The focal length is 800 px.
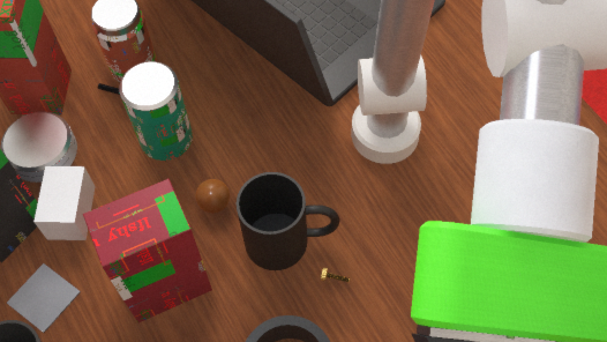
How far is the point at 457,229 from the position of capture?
45.9 cm

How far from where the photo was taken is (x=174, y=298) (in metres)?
0.882

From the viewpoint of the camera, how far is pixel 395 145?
954 mm

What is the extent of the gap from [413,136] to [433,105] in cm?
8.2

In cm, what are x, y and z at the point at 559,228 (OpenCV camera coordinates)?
(14.6, 3.3, 46.0)

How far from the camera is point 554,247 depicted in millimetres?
476

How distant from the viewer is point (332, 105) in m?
1.022

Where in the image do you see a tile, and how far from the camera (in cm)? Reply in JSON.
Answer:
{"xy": [43, 297], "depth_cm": 90.8}

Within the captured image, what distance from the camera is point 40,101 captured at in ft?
3.279

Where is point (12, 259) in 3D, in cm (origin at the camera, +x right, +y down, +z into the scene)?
(-33.7, 10.2, 93.4)

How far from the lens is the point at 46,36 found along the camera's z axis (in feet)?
3.169

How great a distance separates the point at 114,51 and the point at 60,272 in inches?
10.69

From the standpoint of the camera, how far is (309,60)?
0.895 metres

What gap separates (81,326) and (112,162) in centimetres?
20.8

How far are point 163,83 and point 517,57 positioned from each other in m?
0.501
